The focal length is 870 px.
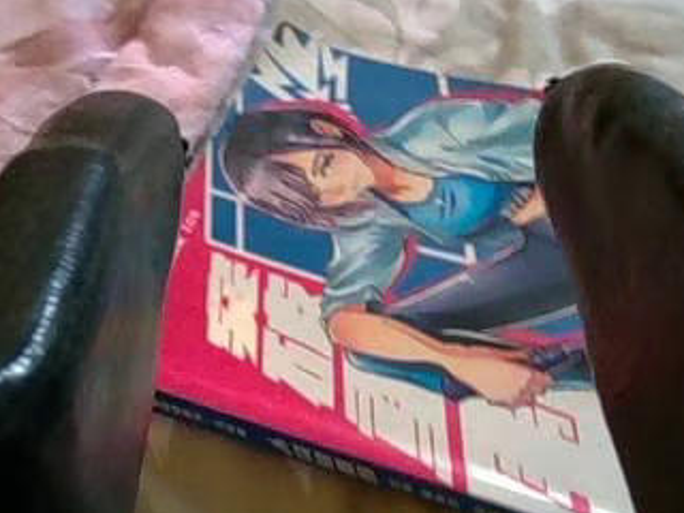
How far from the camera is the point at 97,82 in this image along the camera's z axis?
31.6 cm

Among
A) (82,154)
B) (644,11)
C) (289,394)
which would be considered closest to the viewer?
(82,154)

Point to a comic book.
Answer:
(529, 336)

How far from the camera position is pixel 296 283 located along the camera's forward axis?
0.886ft

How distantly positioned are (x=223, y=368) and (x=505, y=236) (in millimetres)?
100

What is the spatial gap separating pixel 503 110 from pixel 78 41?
0.161 meters

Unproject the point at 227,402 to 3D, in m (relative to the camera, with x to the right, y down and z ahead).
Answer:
(-0.033, 0.042, 0.243)

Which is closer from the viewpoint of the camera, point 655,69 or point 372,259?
point 372,259

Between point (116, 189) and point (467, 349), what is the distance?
0.635 feet

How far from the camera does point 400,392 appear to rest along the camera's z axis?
24.7 centimetres

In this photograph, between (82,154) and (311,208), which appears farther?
(311,208)

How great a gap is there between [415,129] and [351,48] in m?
0.062

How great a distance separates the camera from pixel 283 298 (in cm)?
26.7

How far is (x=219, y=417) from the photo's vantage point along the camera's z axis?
24.4 centimetres

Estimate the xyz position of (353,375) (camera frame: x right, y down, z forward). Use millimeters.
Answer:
(3, 35, 250)

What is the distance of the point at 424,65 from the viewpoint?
34.5 centimetres

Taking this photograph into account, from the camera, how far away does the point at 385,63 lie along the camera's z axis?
33.1 centimetres

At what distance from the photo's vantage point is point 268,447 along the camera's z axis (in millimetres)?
243
